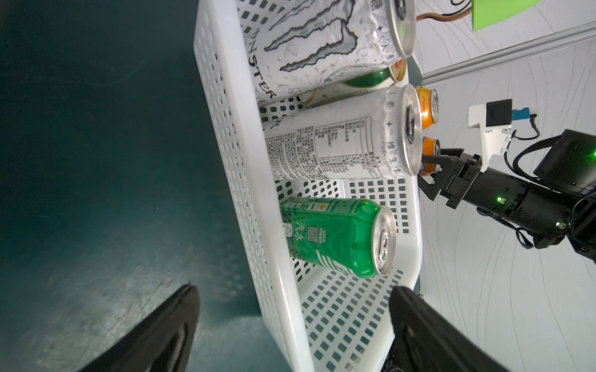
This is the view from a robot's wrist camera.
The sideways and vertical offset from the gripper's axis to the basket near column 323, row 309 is 3 centimeters right and 15 centimeters down.
